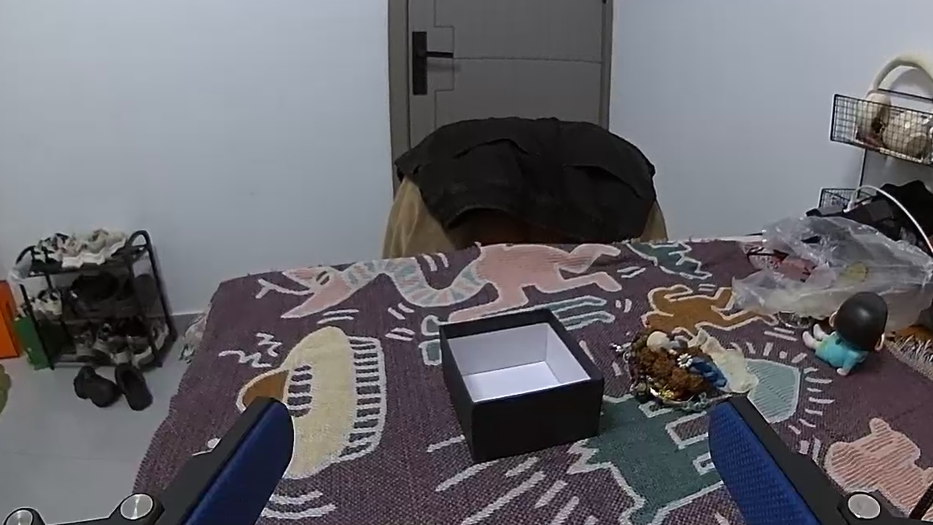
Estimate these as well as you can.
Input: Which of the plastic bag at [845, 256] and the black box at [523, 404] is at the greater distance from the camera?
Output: The plastic bag
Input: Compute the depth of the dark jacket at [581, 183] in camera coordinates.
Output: 89.8 centimetres
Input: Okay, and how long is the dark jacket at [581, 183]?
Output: 49.1 centimetres
